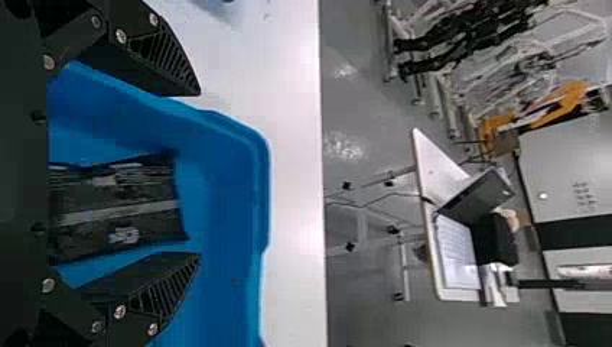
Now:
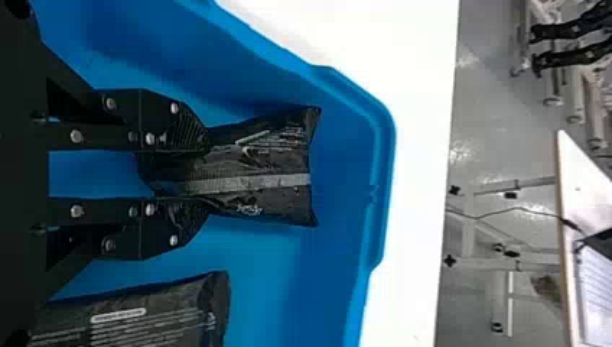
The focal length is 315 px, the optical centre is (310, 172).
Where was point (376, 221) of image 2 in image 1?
[261, 218]
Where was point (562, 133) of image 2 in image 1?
[415, 130]
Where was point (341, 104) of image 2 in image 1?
[225, 136]
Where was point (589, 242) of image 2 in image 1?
[442, 211]
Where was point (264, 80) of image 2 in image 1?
[163, 124]
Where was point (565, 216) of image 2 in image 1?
[423, 194]
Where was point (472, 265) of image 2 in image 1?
[367, 246]
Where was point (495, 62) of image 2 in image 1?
[370, 71]
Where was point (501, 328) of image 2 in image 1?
[401, 297]
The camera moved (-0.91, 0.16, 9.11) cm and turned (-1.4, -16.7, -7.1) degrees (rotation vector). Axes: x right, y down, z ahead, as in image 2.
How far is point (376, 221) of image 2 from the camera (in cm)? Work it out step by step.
Same point in image 1: (261, 218)
Lens distortion: small
With the camera's turn undone = (261, 218) rotated by (1.4, 16.7, 7.1) degrees = (348, 209)
Parallax in x = 348 - 376 = -28 px
Pixels from centre = 348 - 310 = 38 px
Depth = (focal length * move right - pixels from centre * move ahead) / parallax = (315 * (-0.91) - 38 * 9.11) / (-28) = (-286.65 - 346.18) / (-28) = -632.83 / (-28) = 22.6 cm
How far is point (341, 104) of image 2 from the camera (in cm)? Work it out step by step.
Same point in image 1: (225, 136)
Lens distortion: small
With the camera's turn undone = (225, 136) rotated by (1.4, 16.7, 7.1) degrees = (324, 125)
Parallax in y = 125 - 104 = 21 px
Pixels from centre = 125 - 172 = -47 px
Depth = (focal length * move down - pixels from centre * move ahead) / parallax = (315 * 0.16 - (-47) * 9.11) / 21 = (50.4 - (-428.17)) / 21 = 478.57 / 21 = 22.8 cm
